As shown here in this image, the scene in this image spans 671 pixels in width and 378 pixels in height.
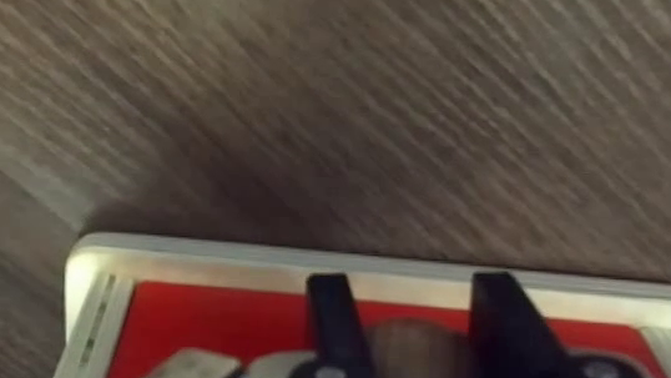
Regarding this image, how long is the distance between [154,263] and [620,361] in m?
0.110

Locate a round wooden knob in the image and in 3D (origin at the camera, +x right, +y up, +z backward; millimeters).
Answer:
(420,367), at (15, -31, -159)

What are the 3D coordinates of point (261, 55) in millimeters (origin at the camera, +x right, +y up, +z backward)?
(-17, 29, -202)

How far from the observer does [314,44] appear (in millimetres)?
201

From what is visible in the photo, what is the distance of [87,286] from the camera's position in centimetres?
21.1

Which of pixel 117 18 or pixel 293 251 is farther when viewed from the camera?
pixel 293 251

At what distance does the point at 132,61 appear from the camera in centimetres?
20.2

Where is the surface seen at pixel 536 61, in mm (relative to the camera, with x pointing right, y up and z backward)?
(43, 27, -203)

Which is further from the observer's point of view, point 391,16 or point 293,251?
point 293,251

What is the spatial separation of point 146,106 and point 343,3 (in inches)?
1.96

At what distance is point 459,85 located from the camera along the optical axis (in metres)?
0.205

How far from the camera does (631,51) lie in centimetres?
20.2

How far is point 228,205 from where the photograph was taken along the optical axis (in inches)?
8.53

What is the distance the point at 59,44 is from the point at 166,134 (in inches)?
1.21

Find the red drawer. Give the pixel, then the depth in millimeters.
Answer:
[220,317], 195 millimeters

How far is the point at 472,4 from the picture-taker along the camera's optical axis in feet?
0.648

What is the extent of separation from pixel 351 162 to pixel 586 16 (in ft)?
0.194

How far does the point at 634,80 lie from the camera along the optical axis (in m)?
0.205
